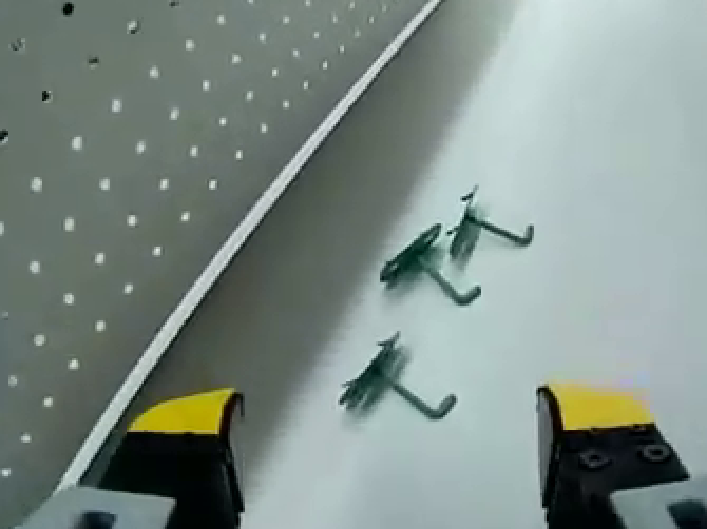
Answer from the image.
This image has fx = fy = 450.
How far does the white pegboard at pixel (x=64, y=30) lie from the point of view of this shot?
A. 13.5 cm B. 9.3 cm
A
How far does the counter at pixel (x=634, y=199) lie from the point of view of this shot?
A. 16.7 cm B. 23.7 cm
B
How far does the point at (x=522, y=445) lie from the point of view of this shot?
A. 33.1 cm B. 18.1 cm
B
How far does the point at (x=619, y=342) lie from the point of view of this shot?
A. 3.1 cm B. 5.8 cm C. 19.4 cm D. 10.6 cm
C
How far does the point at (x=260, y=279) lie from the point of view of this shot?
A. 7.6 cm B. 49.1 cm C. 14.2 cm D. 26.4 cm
D
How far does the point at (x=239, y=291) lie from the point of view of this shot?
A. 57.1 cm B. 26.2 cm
B
